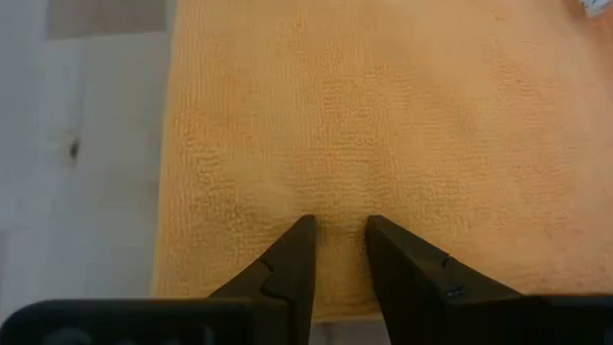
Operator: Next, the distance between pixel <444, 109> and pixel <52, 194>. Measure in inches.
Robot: Straight line: 5.2 inches.
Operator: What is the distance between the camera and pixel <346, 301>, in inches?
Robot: Somewhere near 4.0 inches.
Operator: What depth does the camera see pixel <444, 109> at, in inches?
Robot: It's 4.8 inches away.
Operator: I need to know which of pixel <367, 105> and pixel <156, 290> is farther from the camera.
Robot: Pixel <367, 105> sits farther back.
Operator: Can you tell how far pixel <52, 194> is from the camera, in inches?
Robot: I'd estimate 4.0 inches.
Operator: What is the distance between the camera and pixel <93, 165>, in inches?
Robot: Depth: 4.1 inches.
